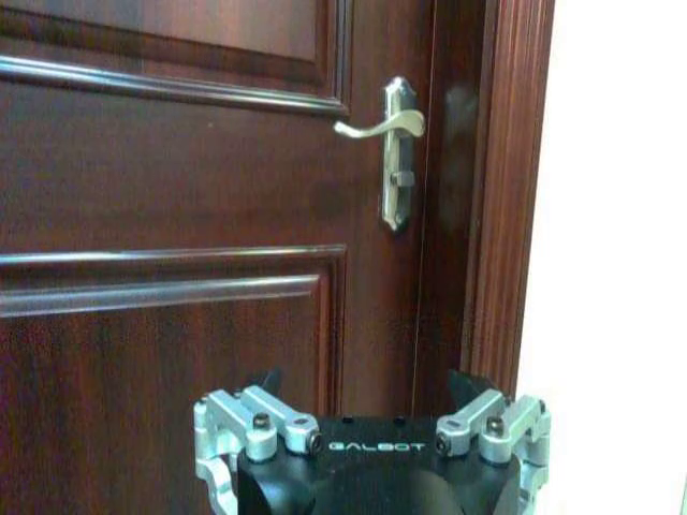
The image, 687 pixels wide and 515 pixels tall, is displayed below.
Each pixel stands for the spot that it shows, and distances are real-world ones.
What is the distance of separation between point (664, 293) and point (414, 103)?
50.2 cm

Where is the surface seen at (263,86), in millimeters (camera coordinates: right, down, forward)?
(-104, -159, 419)

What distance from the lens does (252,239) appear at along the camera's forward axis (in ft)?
1.438

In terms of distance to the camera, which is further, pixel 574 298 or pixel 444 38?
pixel 574 298

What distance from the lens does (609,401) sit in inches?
22.97

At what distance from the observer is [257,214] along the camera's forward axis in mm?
435

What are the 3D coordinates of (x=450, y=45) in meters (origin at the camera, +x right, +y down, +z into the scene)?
(0.131, -0.213, 0.457)

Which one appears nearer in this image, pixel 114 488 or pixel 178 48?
pixel 178 48

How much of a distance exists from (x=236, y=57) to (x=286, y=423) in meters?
0.361

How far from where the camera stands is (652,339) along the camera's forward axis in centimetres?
59.9

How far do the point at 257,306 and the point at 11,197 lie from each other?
0.259 metres

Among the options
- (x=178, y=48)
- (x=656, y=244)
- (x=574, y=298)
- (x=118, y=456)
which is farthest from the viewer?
(x=656, y=244)

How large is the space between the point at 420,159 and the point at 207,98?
11.12 inches

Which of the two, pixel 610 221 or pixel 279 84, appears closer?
pixel 279 84

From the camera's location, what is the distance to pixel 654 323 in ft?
1.954

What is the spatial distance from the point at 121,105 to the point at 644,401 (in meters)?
0.859

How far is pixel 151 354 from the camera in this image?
414 mm

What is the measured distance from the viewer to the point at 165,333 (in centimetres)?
41.6

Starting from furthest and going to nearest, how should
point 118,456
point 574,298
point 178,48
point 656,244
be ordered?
point 656,244 > point 574,298 > point 118,456 > point 178,48

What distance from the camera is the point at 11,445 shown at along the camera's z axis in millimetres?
377

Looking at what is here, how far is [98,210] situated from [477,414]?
0.405 meters

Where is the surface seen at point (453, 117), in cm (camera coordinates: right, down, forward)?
(13.5, -14.2, 45.7)

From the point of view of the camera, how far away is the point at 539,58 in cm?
40.2
